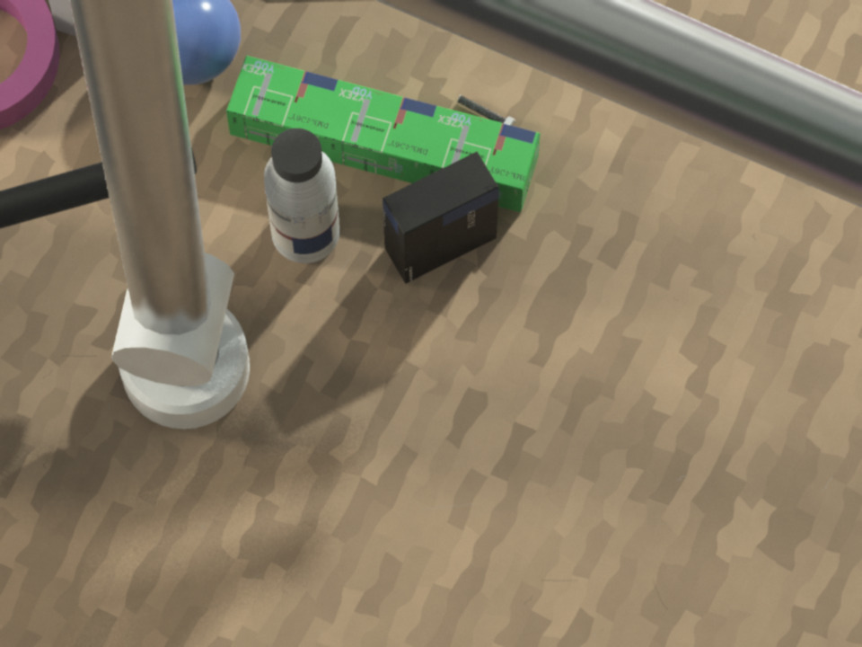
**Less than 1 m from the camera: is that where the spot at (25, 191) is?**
no

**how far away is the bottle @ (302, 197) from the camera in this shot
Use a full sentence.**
Judging by eye, the bottle @ (302, 197) is 1.66 m from the camera.

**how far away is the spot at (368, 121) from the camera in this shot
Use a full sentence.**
Judging by eye, the spot at (368, 121) is 1.74 m from the camera.

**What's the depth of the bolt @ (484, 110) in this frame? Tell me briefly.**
The camera is separated from the bolt @ (484, 110) by 1.78 m.

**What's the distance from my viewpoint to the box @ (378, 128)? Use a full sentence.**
From the viewpoint of this photo, the box @ (378, 128) is 1.74 m away.

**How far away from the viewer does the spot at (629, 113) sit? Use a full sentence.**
The z-distance from the camera to the spot at (629, 113) is 1.79 m.

